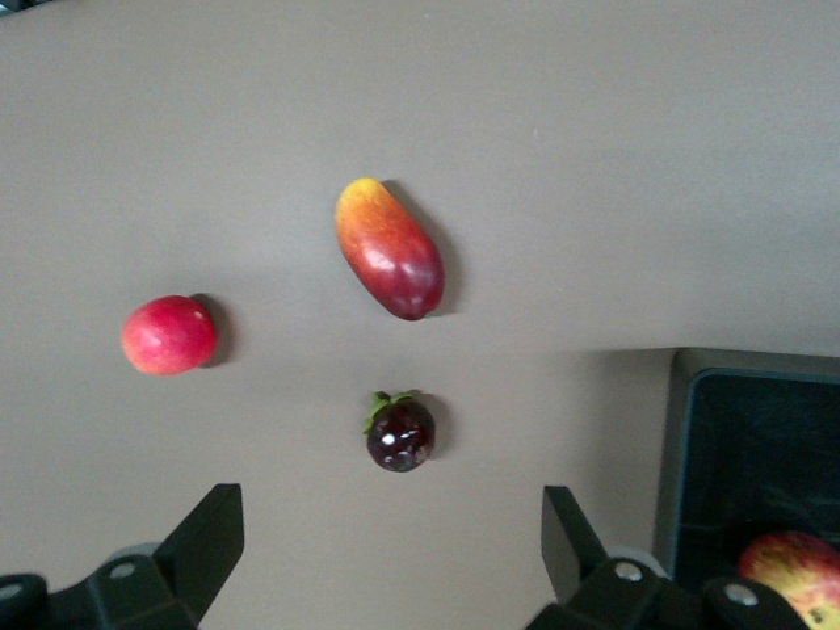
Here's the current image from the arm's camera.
Work out how far the gripper fingertips are from the apple at x=793, y=572. In mm, please.
=> 325
Say whether the dark maroon fruit at x=400, y=433 is less than 200mm from the pincer tips.
=> no
